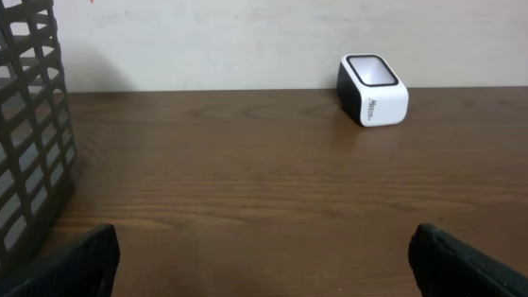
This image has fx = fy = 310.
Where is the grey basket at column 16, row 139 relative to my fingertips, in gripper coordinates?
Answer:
0.192 m to the left, 0.037 m down, 0.138 m forward
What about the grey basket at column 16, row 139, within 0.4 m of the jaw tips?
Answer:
Yes
